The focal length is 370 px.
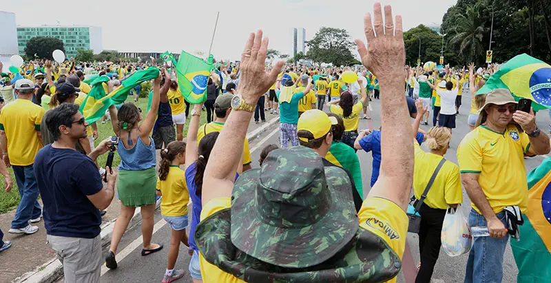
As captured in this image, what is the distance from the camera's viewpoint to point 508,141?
116 inches

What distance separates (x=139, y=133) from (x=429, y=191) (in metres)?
3.03

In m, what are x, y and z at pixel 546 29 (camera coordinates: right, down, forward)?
(25.70, -10.58, 35.53)

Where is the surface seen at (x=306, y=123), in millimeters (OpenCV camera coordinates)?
(261, -149, 3123)

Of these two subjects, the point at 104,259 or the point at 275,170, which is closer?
the point at 275,170

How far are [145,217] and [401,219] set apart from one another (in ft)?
11.8

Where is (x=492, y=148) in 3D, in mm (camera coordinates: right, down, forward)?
(1674, 53, 2895)

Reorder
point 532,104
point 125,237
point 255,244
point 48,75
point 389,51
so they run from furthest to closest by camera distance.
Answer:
point 48,75 → point 125,237 → point 532,104 → point 389,51 → point 255,244

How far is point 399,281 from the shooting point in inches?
155

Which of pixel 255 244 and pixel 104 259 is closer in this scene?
pixel 255 244

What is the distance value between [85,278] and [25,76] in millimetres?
17942

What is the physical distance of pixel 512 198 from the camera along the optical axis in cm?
288

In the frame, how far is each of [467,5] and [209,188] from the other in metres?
71.2

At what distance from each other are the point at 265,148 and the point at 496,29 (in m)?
57.9

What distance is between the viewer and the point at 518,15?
47750 mm

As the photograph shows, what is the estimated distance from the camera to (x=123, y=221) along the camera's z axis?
4258 millimetres

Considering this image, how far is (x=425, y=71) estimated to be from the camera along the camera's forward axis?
80.6ft

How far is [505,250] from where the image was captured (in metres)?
4.48

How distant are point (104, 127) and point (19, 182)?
7.26 meters

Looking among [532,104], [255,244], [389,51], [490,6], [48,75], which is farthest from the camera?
[490,6]

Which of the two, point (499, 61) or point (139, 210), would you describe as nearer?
point (139, 210)

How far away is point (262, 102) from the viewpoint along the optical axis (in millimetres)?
13812

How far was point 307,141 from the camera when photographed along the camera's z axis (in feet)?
10.2
